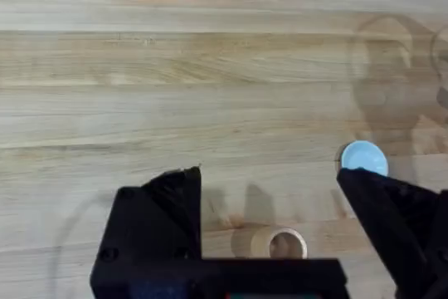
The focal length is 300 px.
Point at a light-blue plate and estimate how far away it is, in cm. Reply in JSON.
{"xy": [363, 156], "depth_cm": 48.7}
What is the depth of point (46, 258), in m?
0.396
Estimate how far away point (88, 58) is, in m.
0.465
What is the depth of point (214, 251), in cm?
42.7
